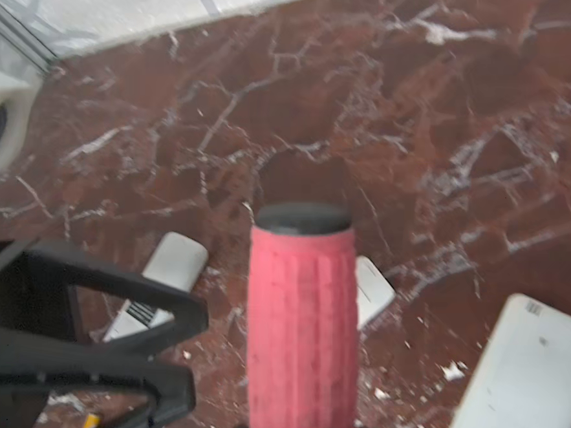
The depth of the pink-handled screwdriver at (301, 343) is 8 cm.
The depth of the remote at (510, 410) is 25 cm.
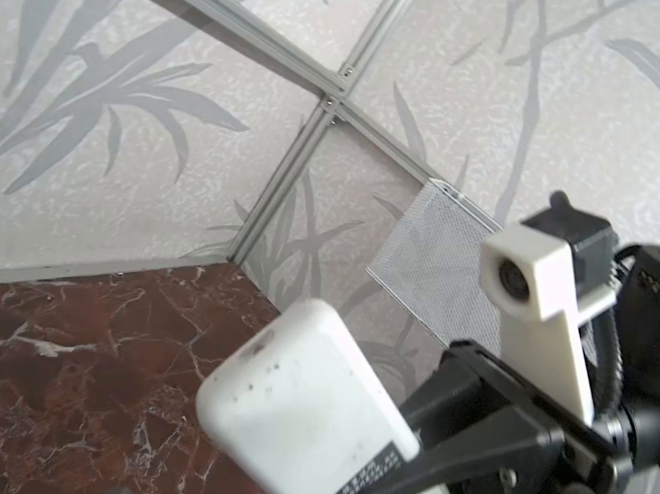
The depth of point (296, 153) is 92 cm.
The depth of point (32, 51) is 47 cm.
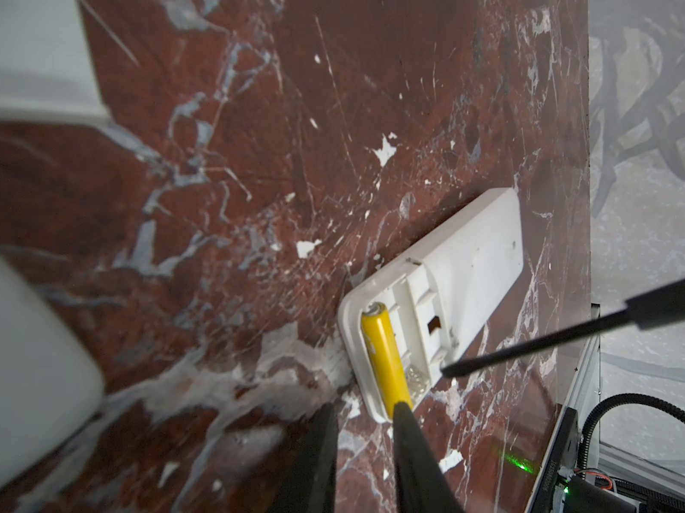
The depth of the white remote at (477, 253) is 13 cm.
The depth of the battery at (385, 351) is 9 cm.
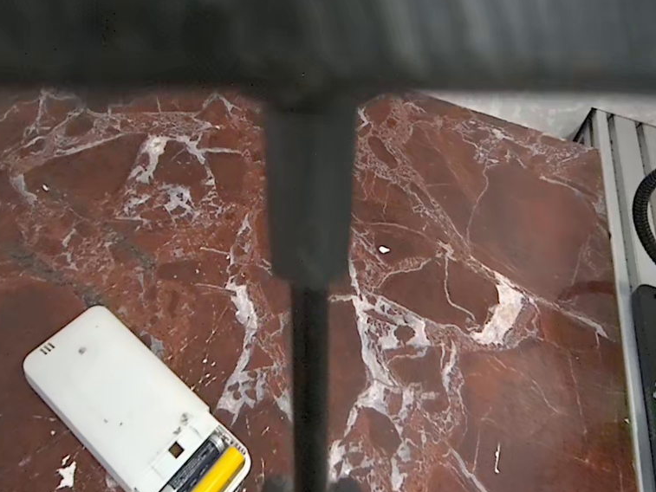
The depth of point (372, 342) is 39 cm.
The depth of point (483, 264) is 45 cm.
